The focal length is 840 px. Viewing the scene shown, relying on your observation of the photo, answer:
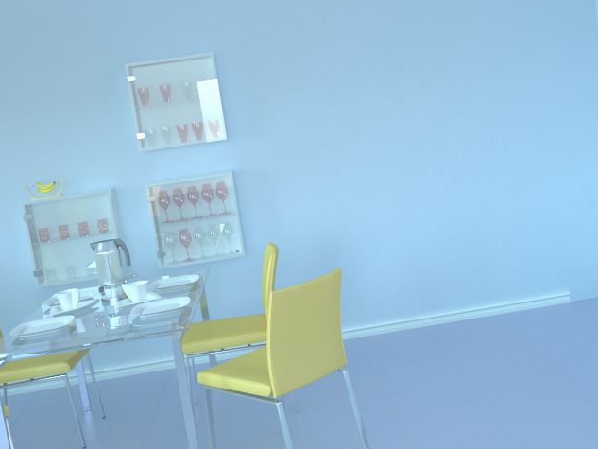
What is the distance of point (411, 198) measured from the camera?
15.1 ft

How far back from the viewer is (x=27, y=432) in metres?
3.95

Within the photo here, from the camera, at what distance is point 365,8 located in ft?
14.7

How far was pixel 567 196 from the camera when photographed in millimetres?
4645

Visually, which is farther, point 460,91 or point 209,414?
point 460,91

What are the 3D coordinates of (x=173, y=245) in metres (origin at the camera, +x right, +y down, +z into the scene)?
(-0.65, 0.11, 4.41)

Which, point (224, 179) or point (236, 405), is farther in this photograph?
point (224, 179)

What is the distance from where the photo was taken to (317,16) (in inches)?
176

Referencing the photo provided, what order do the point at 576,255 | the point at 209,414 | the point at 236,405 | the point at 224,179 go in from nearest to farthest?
the point at 209,414 < the point at 236,405 < the point at 224,179 < the point at 576,255

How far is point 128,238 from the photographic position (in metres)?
4.56

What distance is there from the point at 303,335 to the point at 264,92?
1.94m

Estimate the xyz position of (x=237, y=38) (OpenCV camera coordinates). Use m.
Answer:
(-0.33, -0.99, 4.46)

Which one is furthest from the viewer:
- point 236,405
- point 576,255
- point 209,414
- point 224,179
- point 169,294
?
point 576,255

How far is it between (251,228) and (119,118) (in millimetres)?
909

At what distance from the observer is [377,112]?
4.54 meters

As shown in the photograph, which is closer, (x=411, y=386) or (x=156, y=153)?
(x=411, y=386)

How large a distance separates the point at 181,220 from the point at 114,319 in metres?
1.22

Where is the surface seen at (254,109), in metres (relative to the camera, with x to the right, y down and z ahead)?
(-0.24, -0.62, 4.51)

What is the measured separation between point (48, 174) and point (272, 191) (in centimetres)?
118

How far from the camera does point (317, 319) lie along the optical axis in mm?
2938

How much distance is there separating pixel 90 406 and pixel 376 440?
1.60 meters

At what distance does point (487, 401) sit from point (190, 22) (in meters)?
2.46

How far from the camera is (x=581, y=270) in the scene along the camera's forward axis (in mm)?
4699
